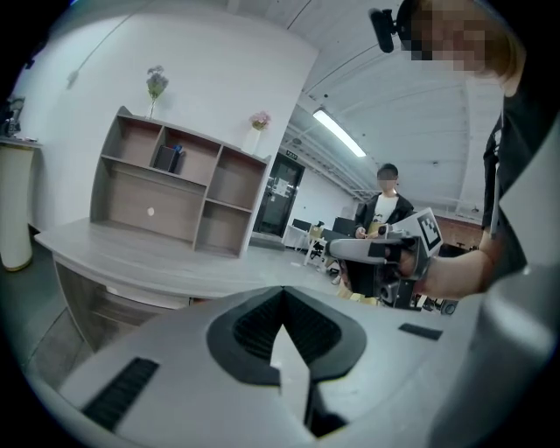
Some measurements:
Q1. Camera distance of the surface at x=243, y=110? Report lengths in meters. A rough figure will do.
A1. The surface at x=243, y=110 sits about 0.64 m away.

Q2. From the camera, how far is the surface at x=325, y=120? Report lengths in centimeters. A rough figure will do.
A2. It's 143 cm away.

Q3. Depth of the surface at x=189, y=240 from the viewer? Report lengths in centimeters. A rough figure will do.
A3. About 65 cm from the camera.

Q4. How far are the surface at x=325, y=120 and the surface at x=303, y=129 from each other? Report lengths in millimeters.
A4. The distance is about 1012 mm.

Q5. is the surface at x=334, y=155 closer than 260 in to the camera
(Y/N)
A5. Y.

